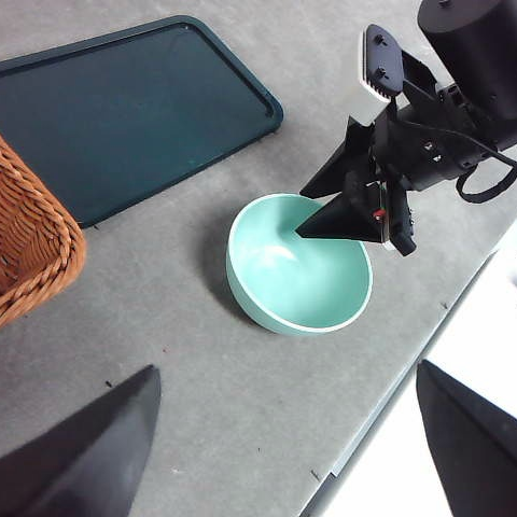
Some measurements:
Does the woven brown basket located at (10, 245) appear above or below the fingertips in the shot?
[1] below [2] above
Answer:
2
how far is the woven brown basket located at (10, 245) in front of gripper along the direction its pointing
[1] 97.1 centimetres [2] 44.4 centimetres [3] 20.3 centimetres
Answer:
3
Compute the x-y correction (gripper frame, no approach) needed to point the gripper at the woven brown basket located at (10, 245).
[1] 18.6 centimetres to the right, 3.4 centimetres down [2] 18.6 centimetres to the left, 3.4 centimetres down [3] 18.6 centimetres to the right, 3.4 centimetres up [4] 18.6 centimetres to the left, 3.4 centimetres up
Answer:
2
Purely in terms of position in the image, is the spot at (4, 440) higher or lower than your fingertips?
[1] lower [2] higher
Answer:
1
